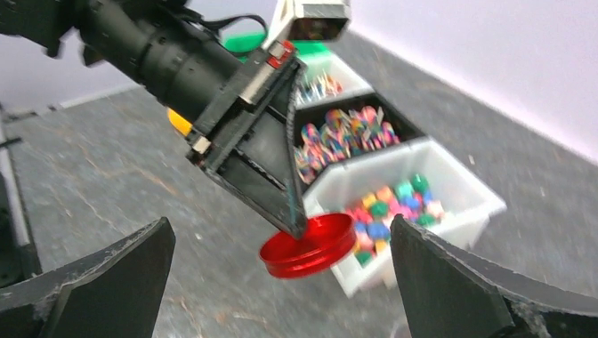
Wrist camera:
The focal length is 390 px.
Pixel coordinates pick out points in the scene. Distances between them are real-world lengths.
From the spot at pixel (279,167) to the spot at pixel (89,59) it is 6 inches.
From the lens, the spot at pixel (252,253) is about 17 inches away.
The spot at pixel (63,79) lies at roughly 27 inches from the camera.
